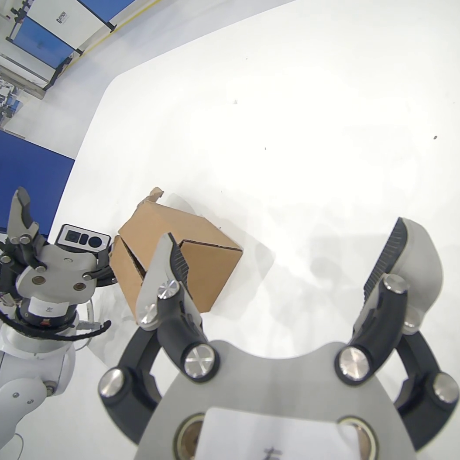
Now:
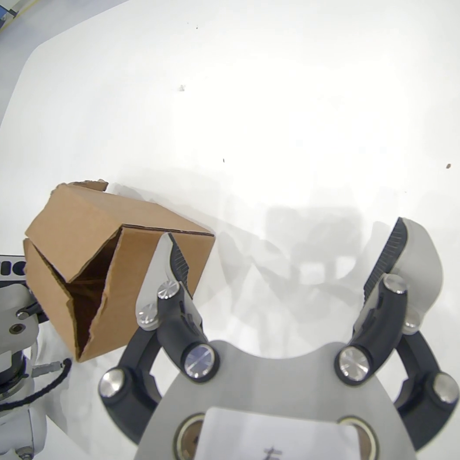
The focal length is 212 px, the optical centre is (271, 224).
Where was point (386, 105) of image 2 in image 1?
[388, 100]
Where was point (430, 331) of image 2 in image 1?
hidden
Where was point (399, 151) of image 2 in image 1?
[398, 130]
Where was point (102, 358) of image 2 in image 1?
hidden
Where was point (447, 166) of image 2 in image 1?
[435, 137]
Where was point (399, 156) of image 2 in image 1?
[398, 133]
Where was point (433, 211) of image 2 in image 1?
[424, 170]
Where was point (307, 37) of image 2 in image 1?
[329, 58]
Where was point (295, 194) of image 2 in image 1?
[319, 167]
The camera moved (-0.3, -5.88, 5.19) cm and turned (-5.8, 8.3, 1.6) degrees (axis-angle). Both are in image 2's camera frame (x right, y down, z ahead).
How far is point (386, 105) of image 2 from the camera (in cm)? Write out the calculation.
Same point in image 1: (388, 100)
Lens distortion: small
With the camera's turn undone = (388, 100) rotated by (5.8, -8.3, -1.6) degrees = (353, 76)
Shift in x = 353 - 386 = -33 px
Pixels from centre = 353 - 271 = 82 px
Depth = (focal length × move right - pixels from centre × move ahead) / shift = (212 × (-0.3) - 82 × 5.19) / (-33) = (-63.6 - 425.58) / (-33) = -489.18 / (-33) = 14.8 cm
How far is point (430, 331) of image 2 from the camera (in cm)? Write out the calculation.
Same point in image 1: hidden, so can't triangulate
Estimated depth ≈ 12.6 cm
